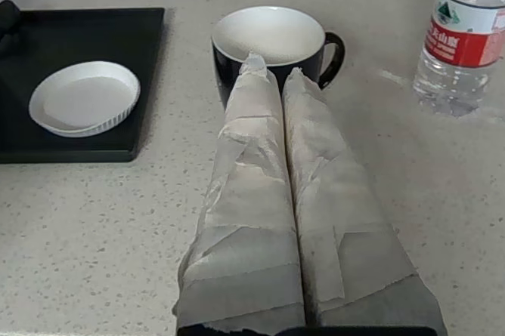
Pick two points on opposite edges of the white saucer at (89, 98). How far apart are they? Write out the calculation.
Physical size ≈ 10.3 cm
Edge pixels: (30, 113), (139, 86)
Size in the image = √((139 - 30)² + (113 - 86)²) = 112 px
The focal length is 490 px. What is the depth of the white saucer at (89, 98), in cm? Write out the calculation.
Depth = focal length · physical size / size in the image = 490 · 10.3 / 112 = 45.1 cm
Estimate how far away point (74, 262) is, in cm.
34.8
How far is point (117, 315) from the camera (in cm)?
31.9
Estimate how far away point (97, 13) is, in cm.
57.9
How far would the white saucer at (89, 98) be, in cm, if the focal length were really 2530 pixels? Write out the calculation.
Depth = focal length · physical size / size in the image = 2530 · 10.3 / 112 = 232.7 cm
